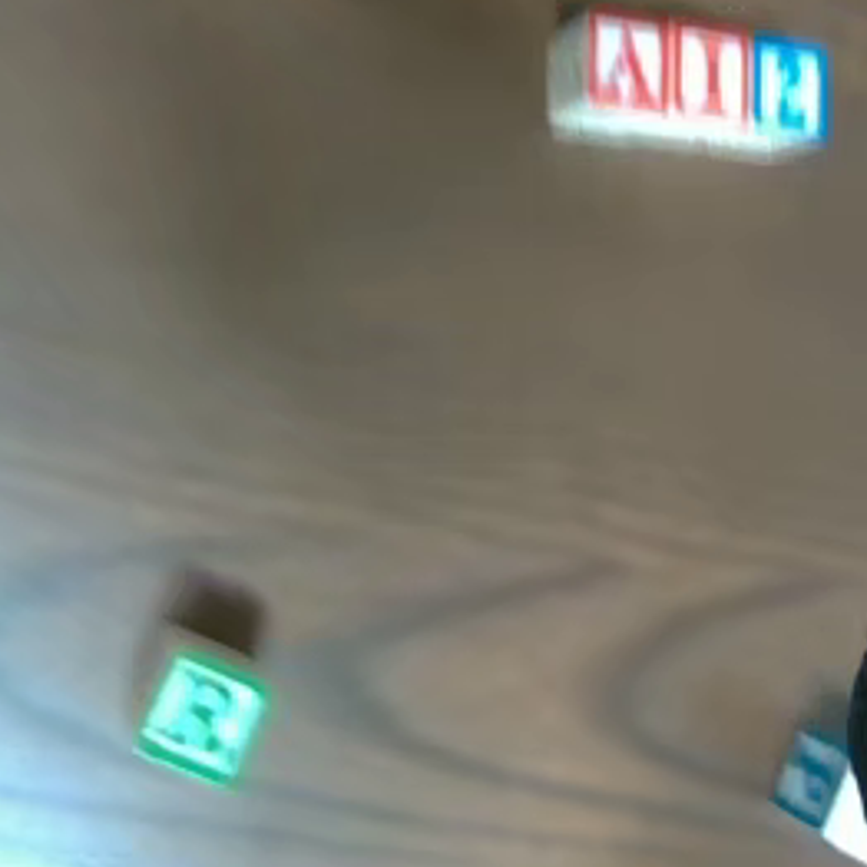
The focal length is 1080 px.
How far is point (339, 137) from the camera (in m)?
0.35
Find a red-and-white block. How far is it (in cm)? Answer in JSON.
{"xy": [663, 81], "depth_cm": 35.1}
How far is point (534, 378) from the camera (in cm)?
36.1
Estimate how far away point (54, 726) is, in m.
0.31
